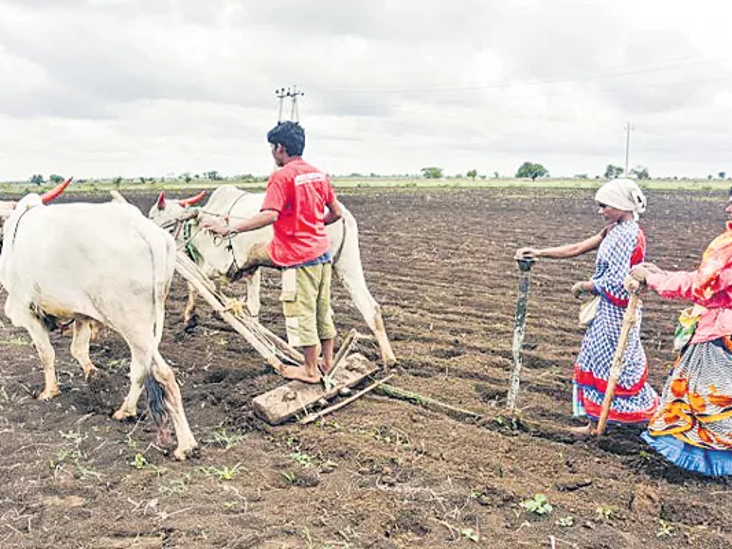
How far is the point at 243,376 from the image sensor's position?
6.30m

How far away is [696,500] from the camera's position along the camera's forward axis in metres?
3.96

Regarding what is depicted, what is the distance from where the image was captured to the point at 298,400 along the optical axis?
5.24m

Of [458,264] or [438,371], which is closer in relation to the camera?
[438,371]

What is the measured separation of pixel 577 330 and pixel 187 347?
441 centimetres

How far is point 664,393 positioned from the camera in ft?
14.6

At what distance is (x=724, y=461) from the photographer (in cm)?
418

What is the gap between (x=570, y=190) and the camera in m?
42.7

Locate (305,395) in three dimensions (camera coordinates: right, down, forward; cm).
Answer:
(-49, 98, 531)

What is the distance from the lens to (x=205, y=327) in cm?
797

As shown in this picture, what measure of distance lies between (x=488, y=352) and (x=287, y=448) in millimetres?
2722

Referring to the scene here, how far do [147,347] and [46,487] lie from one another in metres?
1.14

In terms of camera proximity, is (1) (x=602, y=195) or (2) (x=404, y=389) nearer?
(1) (x=602, y=195)

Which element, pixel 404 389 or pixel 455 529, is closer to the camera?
pixel 455 529

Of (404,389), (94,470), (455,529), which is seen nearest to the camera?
(455,529)

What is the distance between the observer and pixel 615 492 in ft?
13.3

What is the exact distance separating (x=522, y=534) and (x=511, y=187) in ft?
149

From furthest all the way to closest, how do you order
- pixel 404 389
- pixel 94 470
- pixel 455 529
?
pixel 404 389
pixel 94 470
pixel 455 529

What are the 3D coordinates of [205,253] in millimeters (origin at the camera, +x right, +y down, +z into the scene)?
(-1800, -239, 7405)

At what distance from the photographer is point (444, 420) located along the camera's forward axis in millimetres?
5111

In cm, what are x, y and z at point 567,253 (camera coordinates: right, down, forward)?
(157, -17, 500)

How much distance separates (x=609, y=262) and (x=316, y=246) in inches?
87.2

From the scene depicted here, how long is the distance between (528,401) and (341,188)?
1557 inches
